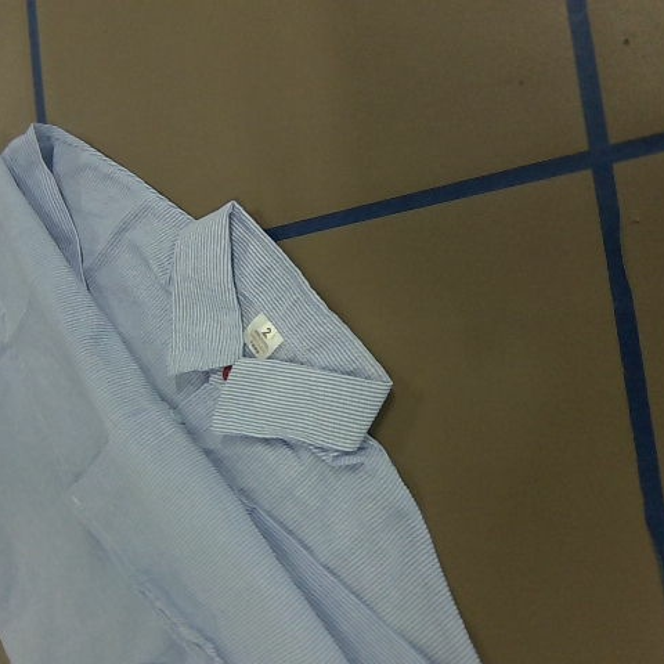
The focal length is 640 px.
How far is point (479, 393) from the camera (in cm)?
36.0
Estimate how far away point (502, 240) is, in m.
0.358
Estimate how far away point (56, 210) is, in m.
0.493
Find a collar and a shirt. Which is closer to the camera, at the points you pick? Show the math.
Collar: at (317, 394), depth ≈ 39.7 cm
Shirt: at (145, 501), depth ≈ 44.0 cm
Comparison: 39.7 < 44.0
Closer: collar
